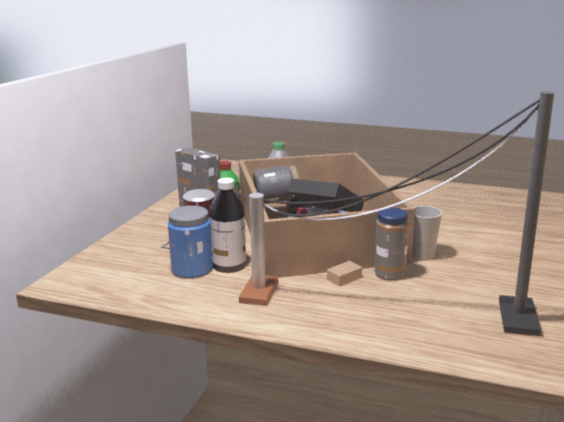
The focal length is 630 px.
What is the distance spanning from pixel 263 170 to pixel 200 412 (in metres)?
1.116

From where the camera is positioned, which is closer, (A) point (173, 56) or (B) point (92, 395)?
(B) point (92, 395)

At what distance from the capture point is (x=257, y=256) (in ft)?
3.736

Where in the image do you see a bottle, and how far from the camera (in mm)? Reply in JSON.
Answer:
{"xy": [227, 229], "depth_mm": 1221}

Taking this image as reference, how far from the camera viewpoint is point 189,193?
133.0 centimetres

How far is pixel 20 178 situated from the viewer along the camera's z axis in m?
1.316

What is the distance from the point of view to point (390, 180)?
176.0cm

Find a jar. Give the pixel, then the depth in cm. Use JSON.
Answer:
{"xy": [189, 241], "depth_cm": 120.6}

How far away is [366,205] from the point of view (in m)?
1.513

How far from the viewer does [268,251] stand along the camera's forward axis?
1209mm

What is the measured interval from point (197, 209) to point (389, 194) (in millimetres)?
410

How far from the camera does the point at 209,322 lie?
108.8 cm

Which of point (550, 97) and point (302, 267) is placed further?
point (302, 267)

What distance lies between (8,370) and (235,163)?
33.61 inches

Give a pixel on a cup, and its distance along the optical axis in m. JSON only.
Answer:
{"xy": [425, 232], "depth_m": 1.259}

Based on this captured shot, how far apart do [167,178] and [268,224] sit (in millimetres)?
766

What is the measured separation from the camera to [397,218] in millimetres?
1165

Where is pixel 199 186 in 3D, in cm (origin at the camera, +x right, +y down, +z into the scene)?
(-18.3, -5.5, 142.1)

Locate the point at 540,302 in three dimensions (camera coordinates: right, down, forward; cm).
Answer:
(46.6, 16.5, 112.6)
